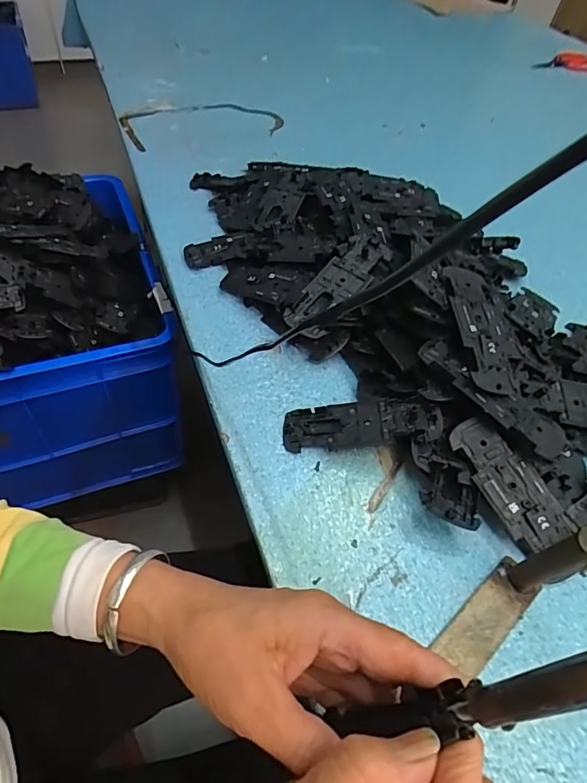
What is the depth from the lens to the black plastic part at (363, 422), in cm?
38.7
